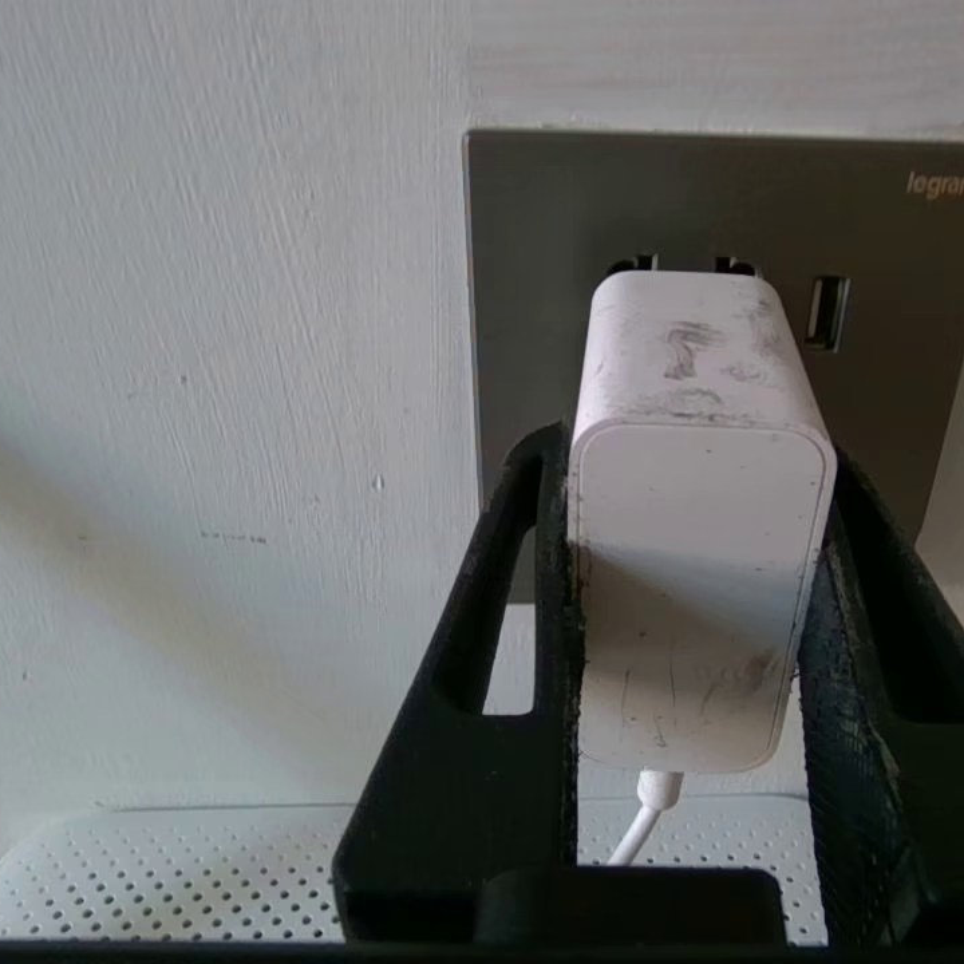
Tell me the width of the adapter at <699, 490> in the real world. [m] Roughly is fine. 0.03 meters.
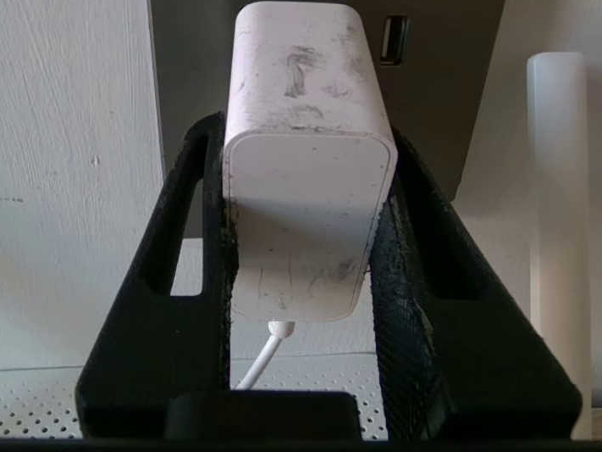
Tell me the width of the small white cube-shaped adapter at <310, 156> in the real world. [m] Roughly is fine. 0.03 meters.
